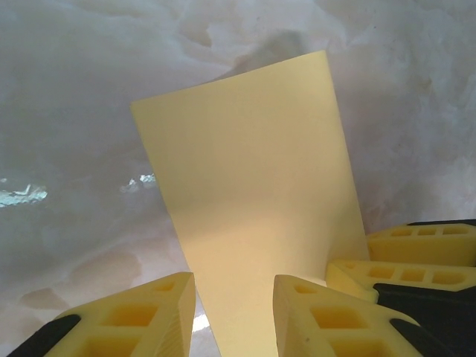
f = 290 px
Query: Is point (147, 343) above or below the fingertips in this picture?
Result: below
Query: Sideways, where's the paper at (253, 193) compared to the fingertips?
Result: right 0.8 cm
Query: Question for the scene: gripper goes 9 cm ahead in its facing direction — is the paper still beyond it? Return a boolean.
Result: false
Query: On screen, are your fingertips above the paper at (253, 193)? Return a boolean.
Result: false
